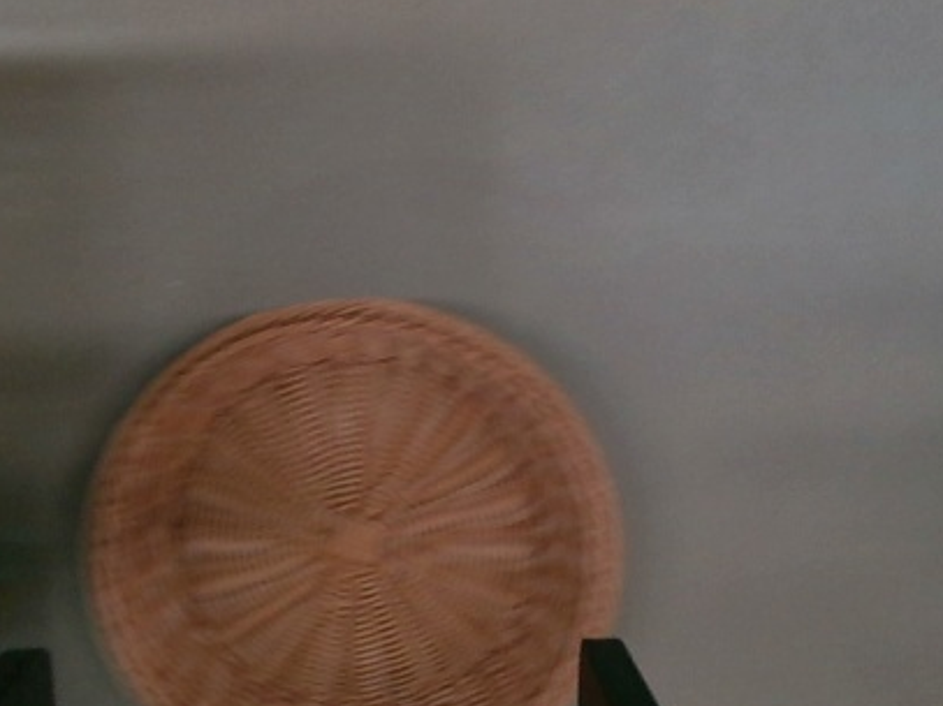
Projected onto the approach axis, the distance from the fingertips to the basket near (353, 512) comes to 36.1 centimetres.
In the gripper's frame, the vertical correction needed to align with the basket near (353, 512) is 10.9 centimetres down.
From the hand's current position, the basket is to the left.
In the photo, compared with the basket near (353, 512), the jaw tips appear lower.
